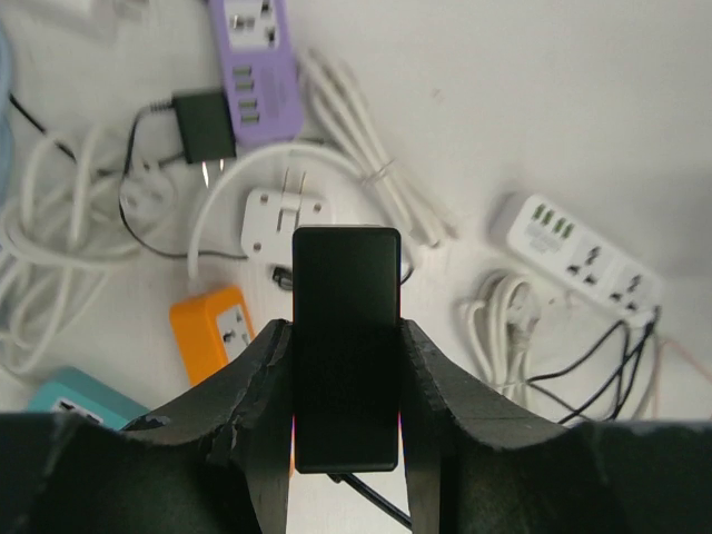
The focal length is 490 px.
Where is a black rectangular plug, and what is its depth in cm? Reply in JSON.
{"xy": [344, 284], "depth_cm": 14.9}
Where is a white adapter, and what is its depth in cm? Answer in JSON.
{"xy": [283, 218], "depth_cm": 35.6}
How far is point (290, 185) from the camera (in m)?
0.357
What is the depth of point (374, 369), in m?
0.151
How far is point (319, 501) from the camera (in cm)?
40.5
